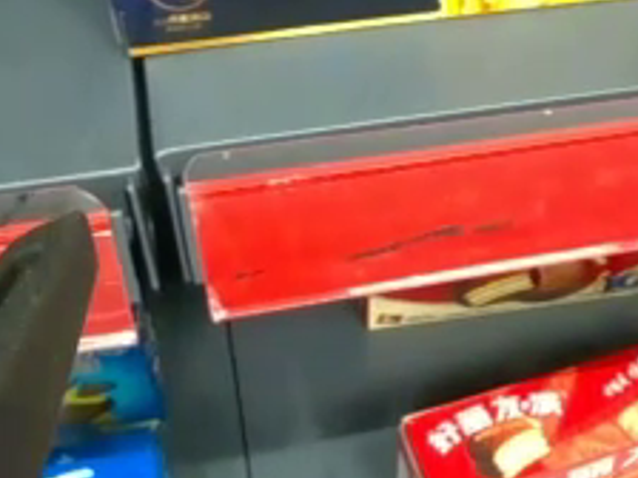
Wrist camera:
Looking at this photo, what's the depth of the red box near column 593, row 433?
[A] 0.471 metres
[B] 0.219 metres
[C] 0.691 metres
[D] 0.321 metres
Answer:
A
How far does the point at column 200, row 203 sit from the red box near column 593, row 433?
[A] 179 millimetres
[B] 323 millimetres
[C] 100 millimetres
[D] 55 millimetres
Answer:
B
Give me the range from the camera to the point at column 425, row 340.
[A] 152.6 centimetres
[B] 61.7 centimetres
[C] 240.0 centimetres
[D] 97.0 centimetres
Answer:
B
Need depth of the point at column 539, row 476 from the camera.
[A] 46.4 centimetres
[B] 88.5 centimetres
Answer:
A
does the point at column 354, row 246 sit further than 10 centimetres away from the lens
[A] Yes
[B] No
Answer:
A
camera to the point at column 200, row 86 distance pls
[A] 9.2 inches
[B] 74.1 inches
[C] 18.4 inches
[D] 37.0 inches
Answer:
A
